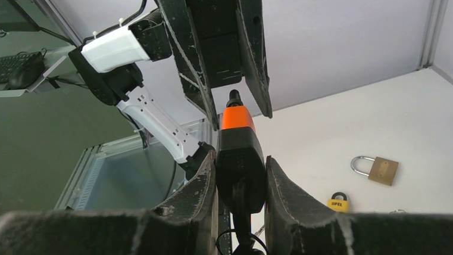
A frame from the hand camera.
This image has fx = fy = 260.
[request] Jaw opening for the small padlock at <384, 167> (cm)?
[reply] 5.6 cm
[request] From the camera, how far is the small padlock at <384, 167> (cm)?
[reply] 60.0 cm
